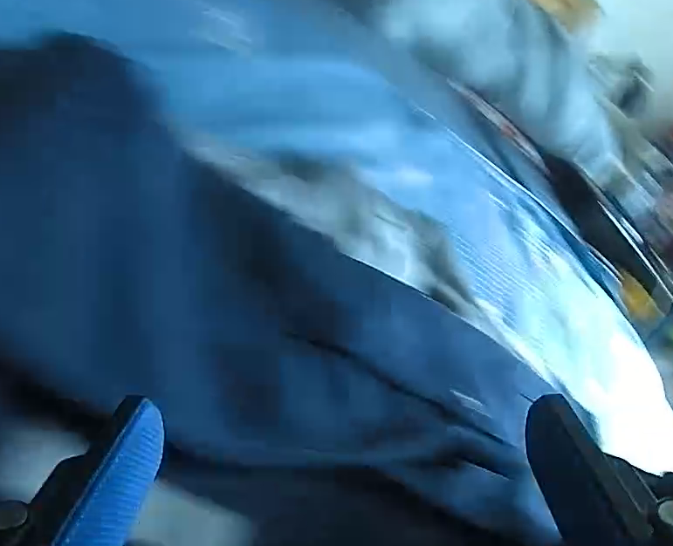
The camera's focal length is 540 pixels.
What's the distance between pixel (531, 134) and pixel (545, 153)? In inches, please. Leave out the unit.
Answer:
3.1
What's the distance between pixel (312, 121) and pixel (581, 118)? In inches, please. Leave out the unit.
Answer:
44.2
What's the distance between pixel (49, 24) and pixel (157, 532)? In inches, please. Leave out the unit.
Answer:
10.9
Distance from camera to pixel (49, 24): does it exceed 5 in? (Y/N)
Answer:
Y
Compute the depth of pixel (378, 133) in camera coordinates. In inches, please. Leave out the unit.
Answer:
22.9
